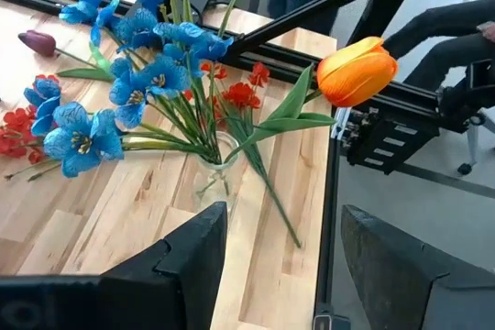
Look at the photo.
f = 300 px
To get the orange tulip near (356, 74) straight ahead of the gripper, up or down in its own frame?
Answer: up
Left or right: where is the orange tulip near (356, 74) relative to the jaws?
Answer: right
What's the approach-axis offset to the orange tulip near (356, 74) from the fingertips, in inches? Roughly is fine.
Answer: 3
